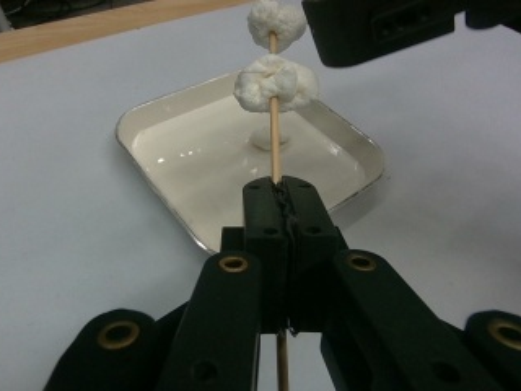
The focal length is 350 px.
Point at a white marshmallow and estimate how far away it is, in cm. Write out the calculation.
Position in the image: (272, 18)
Edges: (248, 17), (302, 33)
Apparent span = √((302 − 248)² + (33 − 17)²) = 56 px
Actual span ≈ 1.9 cm
Distance = focal length × actual span / apparent span = 350 × 1.9 / 56 = 11.9 cm
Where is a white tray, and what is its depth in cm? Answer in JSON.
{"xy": [183, 132], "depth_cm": 27.1}
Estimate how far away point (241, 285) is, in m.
0.065
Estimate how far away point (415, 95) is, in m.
0.332
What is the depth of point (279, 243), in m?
0.077
